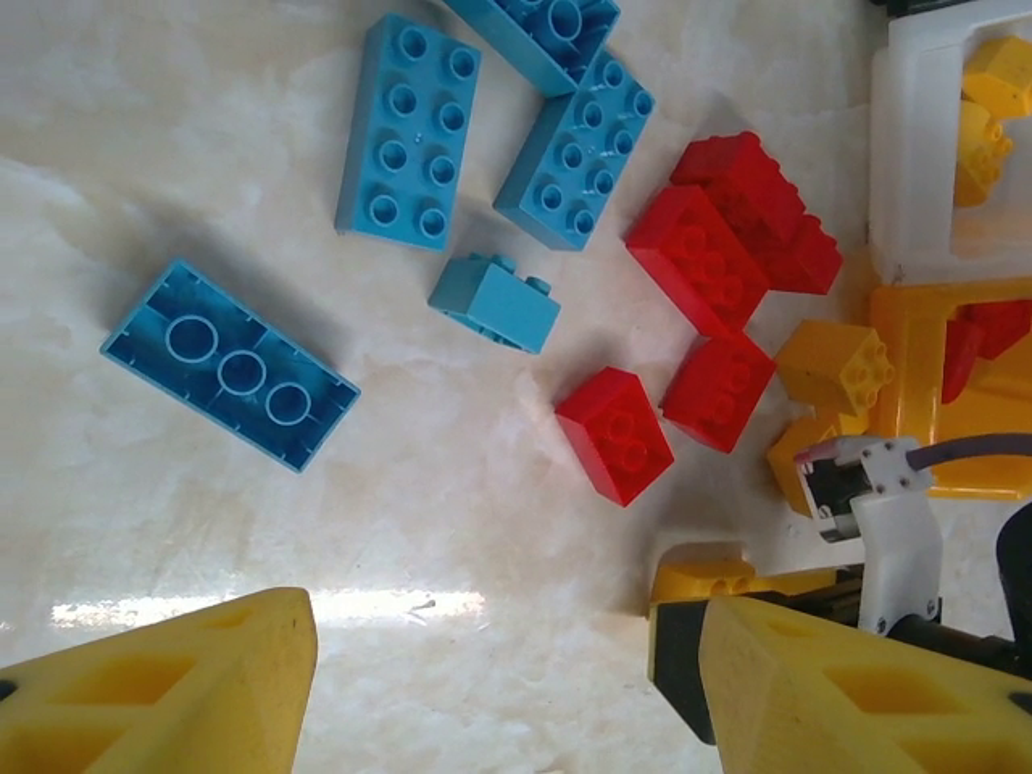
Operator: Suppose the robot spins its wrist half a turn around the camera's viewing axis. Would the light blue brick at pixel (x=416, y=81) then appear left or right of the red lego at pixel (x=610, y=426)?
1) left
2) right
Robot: 2
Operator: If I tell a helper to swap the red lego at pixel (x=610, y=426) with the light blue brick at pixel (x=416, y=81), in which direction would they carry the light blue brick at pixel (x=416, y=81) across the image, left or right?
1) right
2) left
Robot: 1
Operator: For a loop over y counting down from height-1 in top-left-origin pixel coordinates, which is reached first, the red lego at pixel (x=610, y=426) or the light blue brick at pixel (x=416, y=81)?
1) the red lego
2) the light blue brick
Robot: 1
